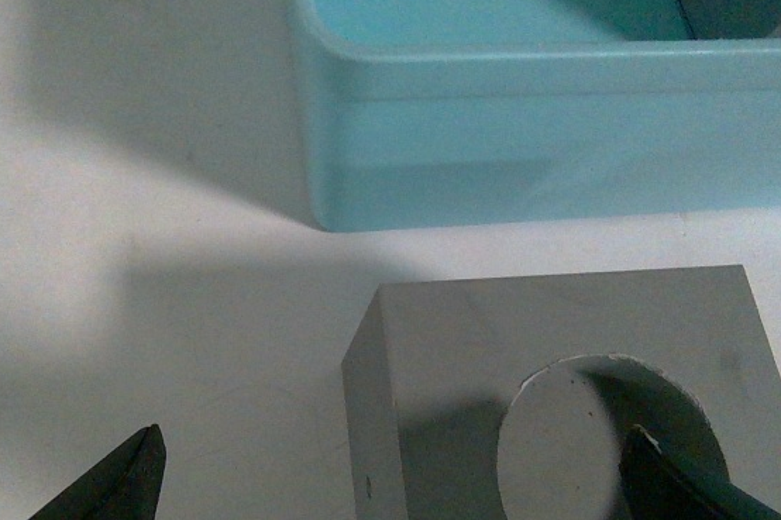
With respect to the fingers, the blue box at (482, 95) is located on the right.
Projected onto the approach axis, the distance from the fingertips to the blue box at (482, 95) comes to 5.7 cm.
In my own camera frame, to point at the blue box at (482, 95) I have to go up.
